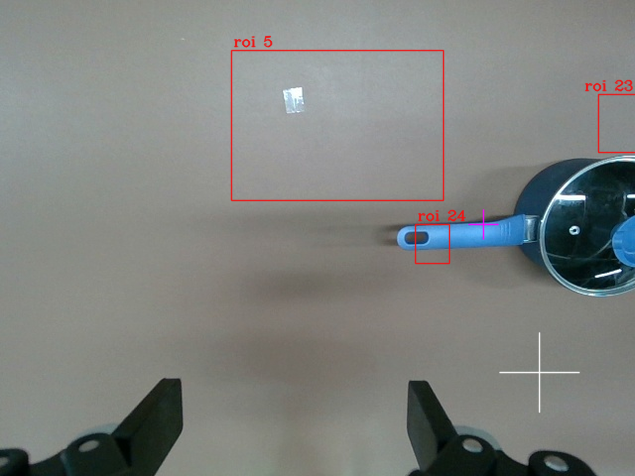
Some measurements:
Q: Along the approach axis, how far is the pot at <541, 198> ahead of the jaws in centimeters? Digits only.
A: 31.6
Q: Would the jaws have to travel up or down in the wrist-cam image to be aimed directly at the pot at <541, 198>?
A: up
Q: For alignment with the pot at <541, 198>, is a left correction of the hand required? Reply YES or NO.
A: NO
